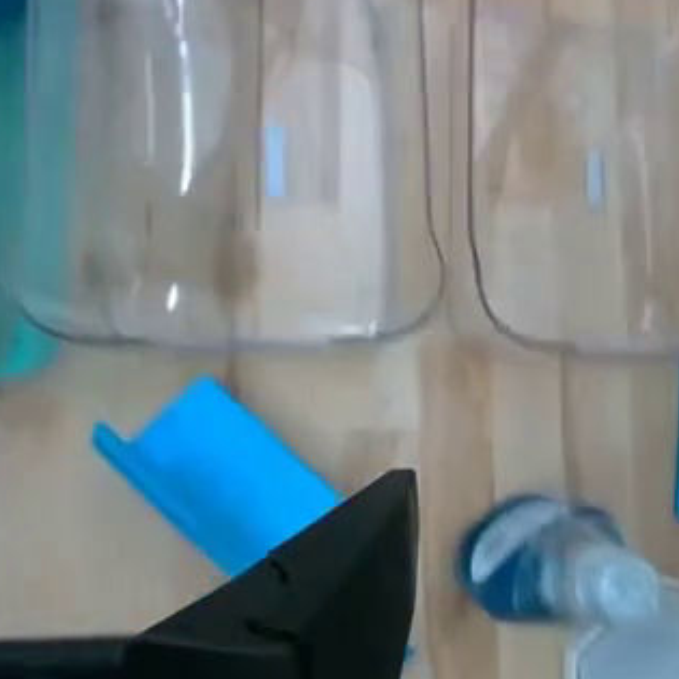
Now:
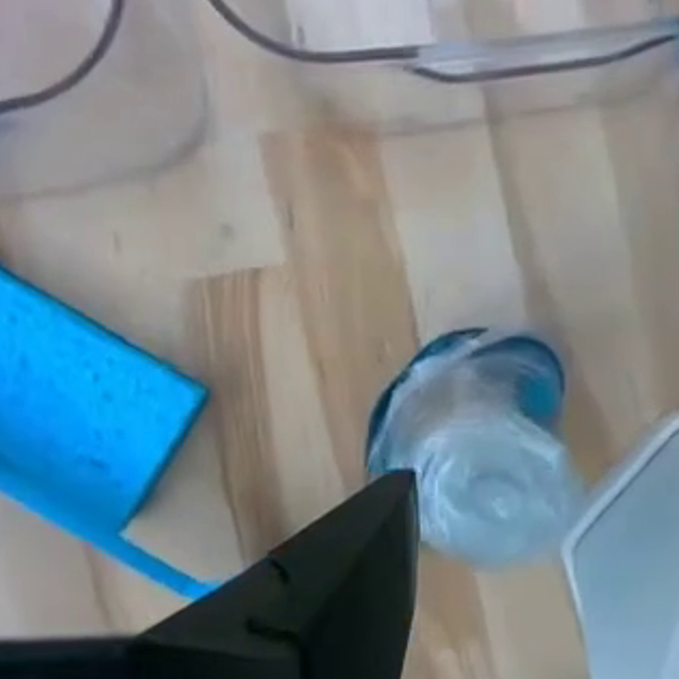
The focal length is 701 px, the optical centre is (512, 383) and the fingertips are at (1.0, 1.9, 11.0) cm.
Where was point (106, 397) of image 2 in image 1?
[280, 491]
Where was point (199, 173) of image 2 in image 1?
[375, 360]
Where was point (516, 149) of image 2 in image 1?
[573, 382]
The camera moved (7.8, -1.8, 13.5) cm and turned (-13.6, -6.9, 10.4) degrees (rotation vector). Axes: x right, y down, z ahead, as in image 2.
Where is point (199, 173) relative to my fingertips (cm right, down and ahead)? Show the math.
In image 1: (375, 360)
Lens distortion: small
With the camera's turn undone = (375, 360) rotated by (13.6, 6.9, -10.4) degrees = (441, 210)
Shift in x = 441 - 199 = 242 px
Pixels from centre = 441 - 512 = -71 px
Depth = (focal length * move right - pixels from centre * move ahead) / shift = (701 * 7.8 - (-71) * 13.5) / 242 = (5467.8 - (-958.5)) / 242 = 6426.3 / 242 = 26.6 cm
Right of the camera = (x - centre x) * depth / focal length = (199 - 512) * 26.6 / 701 = -11.9 cm
Down from the camera = (y - centre y) * depth / focal length = (173 - 383) * 26.6 / 701 = -8.0 cm
From the fingertips = (right, down, depth) - fingertips = (-11.9, -8.0, 26.6) - (1.0, 1.9, 11.0) = (-12.9, -9.9, 15.6) cm
Between the fingers? no
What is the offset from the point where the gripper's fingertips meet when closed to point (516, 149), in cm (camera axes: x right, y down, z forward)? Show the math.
In image 1: (573, 382)
Lens distortion: small
With the camera's turn undone = (573, 382) rotated by (13.6, 6.9, -10.4) degrees = (646, 192)
Shift in x = 646 - 516 = 130 px
Pixels from centre = 646 - 512 = 134 px
Depth = (focal length * move right - pixels from centre * move ahead) / shift = (701 * 7.8 - 134 * 13.5) / 130 = (5467.8 - 1809) / 130 = 3658.8 / 130 = 28.1 cm
Right of the camera = (x - centre x) * depth / focal length = (516 - 512) * 28.1 / 701 = 0.2 cm
Down from the camera = (y - centre y) * depth / focal length = (149 - 383) * 28.1 / 701 = -9.4 cm
From the fingertips = (right, down, depth) - fingertips = (0.2, -9.4, 28.1) - (1.0, 1.9, 11.0) = (-0.8, -11.3, 17.1) cm
Between the fingers? no
